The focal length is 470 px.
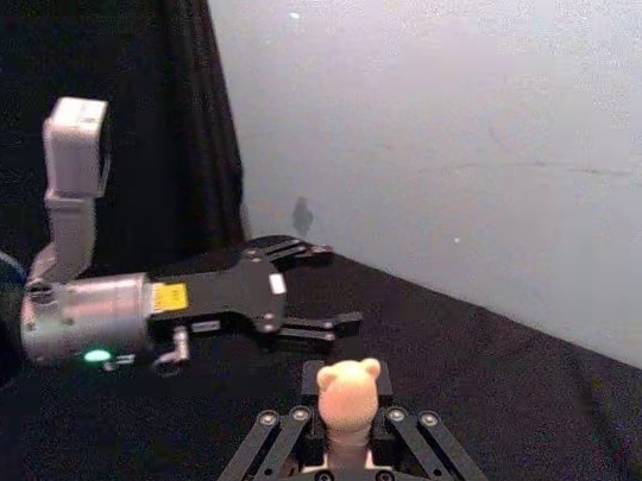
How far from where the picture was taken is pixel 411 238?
2.066ft

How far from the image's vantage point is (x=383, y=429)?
0.135m

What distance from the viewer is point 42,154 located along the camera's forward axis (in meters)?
0.828

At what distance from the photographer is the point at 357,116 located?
0.647 m

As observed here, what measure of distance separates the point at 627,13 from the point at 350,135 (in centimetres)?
37.2

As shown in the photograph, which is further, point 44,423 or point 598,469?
point 44,423

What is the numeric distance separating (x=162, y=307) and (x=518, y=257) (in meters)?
0.371

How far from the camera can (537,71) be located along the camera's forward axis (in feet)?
1.414

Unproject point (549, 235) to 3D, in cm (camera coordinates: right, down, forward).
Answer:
(23.1, -0.5, 46.9)

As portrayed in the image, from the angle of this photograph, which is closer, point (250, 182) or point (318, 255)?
point (318, 255)

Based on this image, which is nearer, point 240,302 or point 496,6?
point 240,302

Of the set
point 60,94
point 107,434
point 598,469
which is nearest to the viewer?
point 598,469

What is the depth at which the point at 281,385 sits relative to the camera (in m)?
0.458

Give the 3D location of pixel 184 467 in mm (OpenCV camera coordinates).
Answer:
(-106, 176, 367)

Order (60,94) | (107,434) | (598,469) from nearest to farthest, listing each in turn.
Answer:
(598,469), (107,434), (60,94)

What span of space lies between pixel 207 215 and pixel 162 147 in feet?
0.535

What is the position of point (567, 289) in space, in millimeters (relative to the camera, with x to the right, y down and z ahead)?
(248, 49, 470)

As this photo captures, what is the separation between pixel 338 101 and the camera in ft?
2.202

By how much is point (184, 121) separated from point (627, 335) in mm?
818

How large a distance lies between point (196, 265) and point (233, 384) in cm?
36.4

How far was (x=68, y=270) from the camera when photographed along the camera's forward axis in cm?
28.5

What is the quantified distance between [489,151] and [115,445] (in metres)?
0.454

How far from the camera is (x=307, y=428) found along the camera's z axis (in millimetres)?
132
